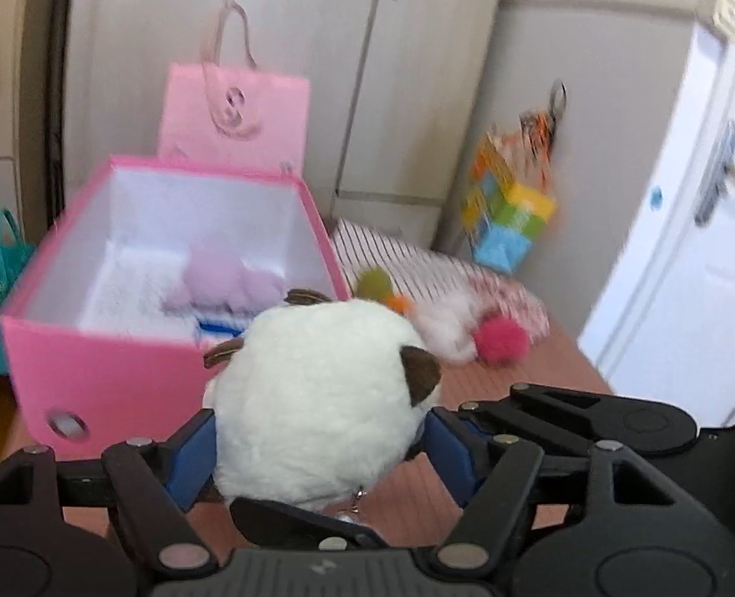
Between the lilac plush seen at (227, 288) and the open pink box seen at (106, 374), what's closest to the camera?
open pink box

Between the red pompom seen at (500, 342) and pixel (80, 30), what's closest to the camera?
red pompom seen at (500, 342)

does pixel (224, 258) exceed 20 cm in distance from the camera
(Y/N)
Y

